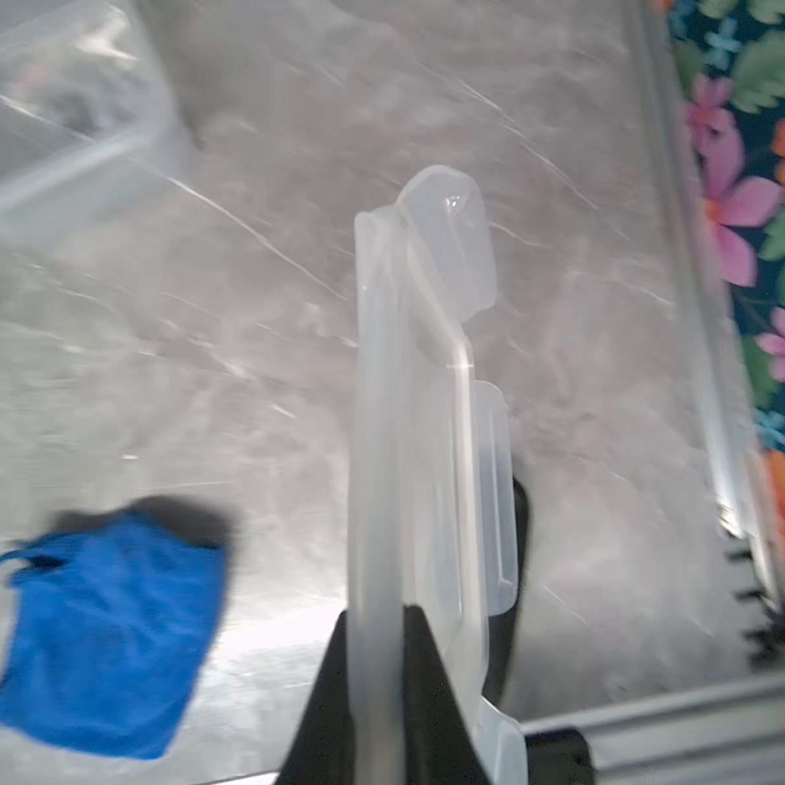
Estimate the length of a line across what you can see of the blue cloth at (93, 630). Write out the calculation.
True size ≈ 13.4 cm
Edge pixels: (17, 621), (208, 646)
Size in pixels = sqrt((208 - 17)^2 + (646 - 621)^2) = 193 px
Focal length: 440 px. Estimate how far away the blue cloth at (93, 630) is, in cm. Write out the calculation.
Distance = focal length * true size / size in pixels = 440 * 13.4 / 193 = 30.5 cm
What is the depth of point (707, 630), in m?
0.337
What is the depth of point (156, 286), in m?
0.351
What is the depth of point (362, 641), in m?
0.081
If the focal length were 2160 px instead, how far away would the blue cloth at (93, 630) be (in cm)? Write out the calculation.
Distance = focal length * true size / size in pixels = 2160 * 13.4 / 193 = 150.0 cm
